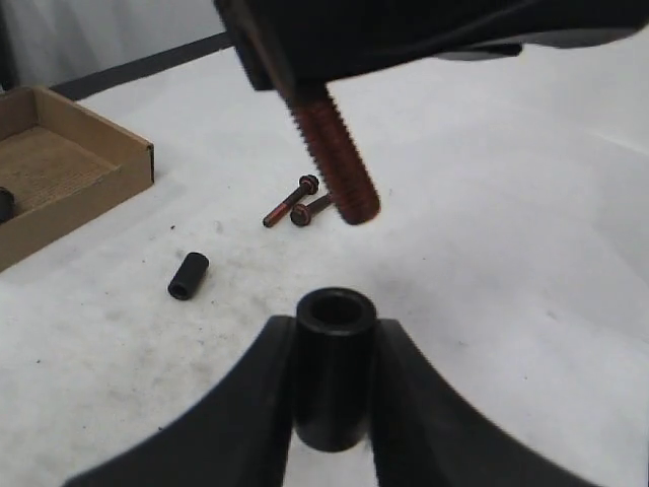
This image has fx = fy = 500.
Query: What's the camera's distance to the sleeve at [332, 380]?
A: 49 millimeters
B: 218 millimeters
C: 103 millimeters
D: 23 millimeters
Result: C: 103 millimeters
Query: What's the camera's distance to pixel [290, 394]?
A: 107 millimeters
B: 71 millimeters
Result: A: 107 millimeters
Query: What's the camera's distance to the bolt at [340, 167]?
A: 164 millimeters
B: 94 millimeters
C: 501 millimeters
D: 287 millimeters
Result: B: 94 millimeters
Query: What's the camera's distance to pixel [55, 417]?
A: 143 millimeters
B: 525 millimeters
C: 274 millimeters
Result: C: 274 millimeters
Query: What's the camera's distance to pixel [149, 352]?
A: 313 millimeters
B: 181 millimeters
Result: A: 313 millimeters
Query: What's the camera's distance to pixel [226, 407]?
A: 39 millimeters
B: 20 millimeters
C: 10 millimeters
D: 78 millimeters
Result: D: 78 millimeters
